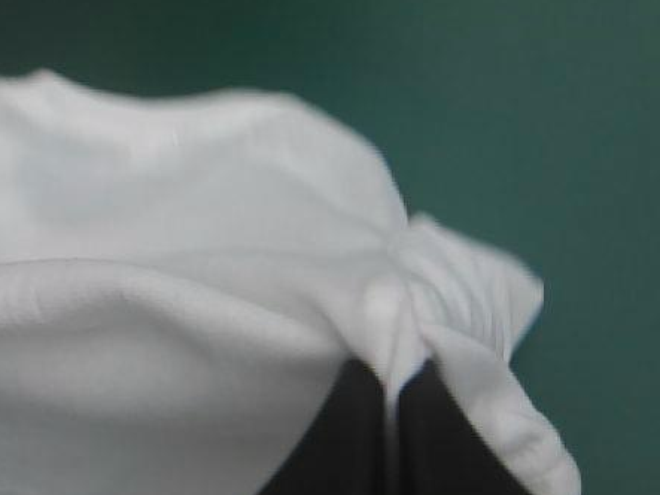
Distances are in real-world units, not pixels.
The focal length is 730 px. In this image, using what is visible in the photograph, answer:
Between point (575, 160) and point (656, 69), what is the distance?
2.41 inches

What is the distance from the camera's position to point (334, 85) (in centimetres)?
38.8

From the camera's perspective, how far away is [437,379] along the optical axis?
4.27 inches

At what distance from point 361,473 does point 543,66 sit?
32.4 centimetres

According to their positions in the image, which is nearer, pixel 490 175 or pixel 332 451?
pixel 332 451

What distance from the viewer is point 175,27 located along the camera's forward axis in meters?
0.412

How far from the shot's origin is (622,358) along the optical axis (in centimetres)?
33.7

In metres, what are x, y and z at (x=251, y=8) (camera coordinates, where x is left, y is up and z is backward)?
(0.043, 0.132, -0.406)

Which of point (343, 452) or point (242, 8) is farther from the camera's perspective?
point (242, 8)

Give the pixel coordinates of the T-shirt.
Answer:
[124, 328]

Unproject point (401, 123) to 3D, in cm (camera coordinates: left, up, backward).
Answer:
(-3.7, 6.5, -37.7)

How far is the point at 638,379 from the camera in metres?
0.334

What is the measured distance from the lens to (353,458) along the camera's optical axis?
8.8 centimetres

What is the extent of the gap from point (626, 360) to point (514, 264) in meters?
0.067

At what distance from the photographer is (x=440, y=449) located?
89 mm

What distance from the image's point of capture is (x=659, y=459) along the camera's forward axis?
32.7 cm

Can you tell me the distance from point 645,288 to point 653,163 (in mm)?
61
